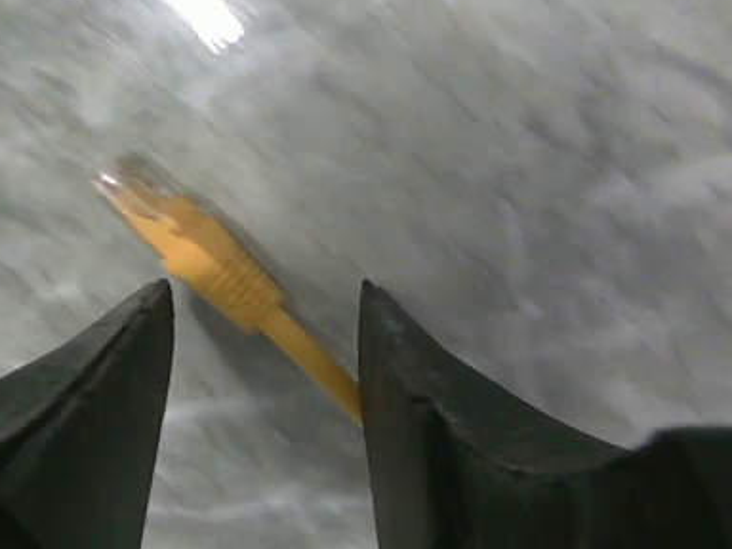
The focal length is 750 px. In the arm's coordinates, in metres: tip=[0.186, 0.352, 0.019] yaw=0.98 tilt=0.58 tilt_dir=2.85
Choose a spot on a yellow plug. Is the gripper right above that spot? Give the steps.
Yellow plug: pixel (201, 252)
Spot straight below the gripper: (262, 301)
Error right in the image ≈ -0.012 m
Error up in the image ≈ 0.010 m
Image right, in the arm's axes = (cos(yaw), sin(yaw)) = (cos(0.98), sin(0.98)) = (0.557, 0.830)
Image up, in the arm's axes = (-sin(yaw), cos(yaw)) = (-0.830, 0.557)
Move = error right × image right + error up × image up = -0.012 × (0.557, 0.830) + 0.010 × (-0.830, 0.557) = (-0.015, -0.004) m
New position = tip + move = (0.186, 0.352) + (-0.015, -0.004) = (0.171, 0.348) m
Length of the move = √((-0.015)² + (-0.004)²) = 0.016 m
Lined up (within 0.02 m)? 0.016 < 0.02, so yes
